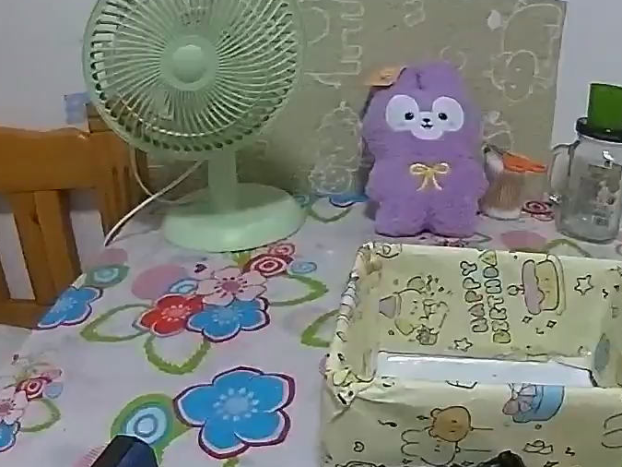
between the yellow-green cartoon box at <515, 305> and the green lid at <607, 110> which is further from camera the green lid
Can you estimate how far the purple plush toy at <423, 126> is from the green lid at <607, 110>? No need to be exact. about 213 millimetres
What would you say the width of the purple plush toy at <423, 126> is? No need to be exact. about 129 millimetres
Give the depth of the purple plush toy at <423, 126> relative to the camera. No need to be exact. about 629 millimetres
